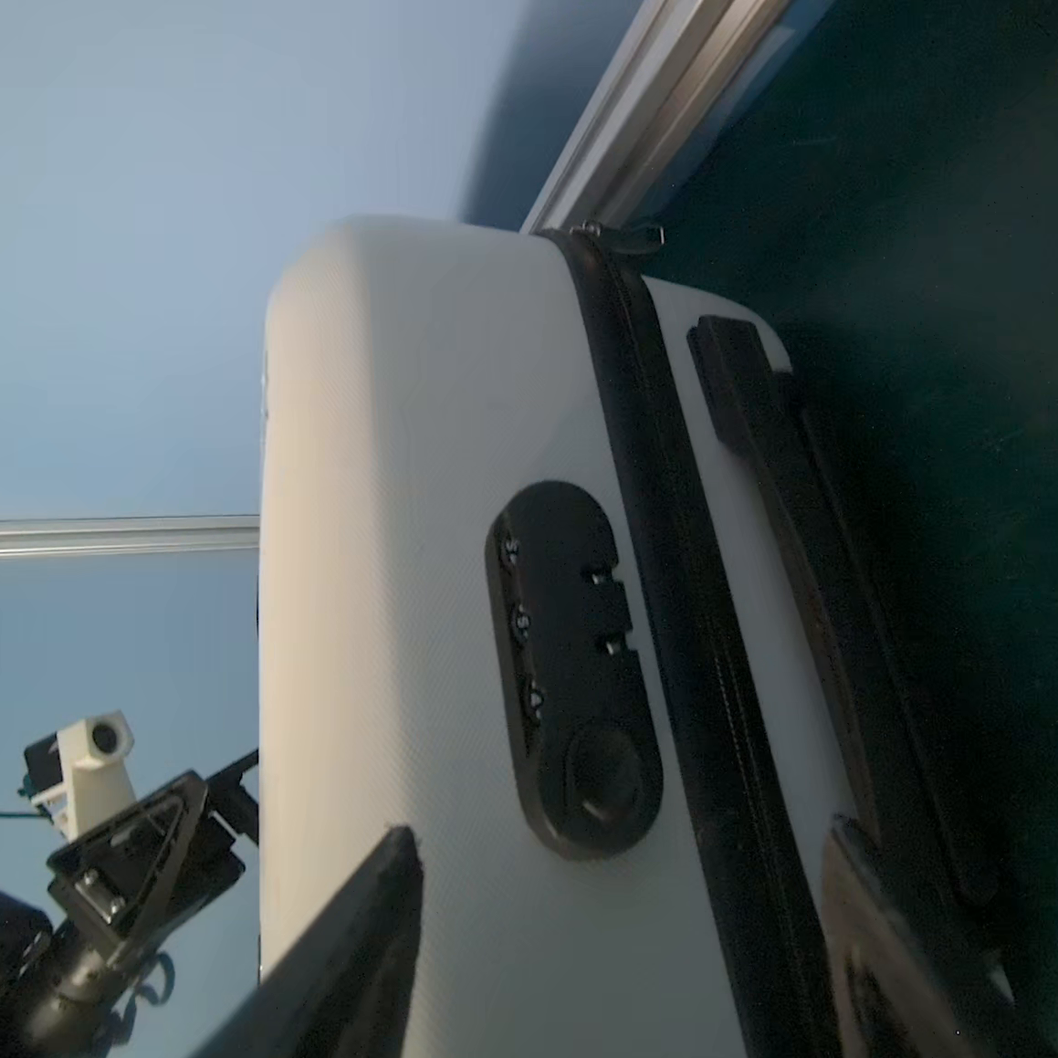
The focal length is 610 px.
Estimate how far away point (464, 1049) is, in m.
0.116
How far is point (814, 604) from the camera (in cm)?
17.8
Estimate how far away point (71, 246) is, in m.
0.351
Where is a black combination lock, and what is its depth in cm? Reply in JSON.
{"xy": [572, 664], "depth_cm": 14.2}
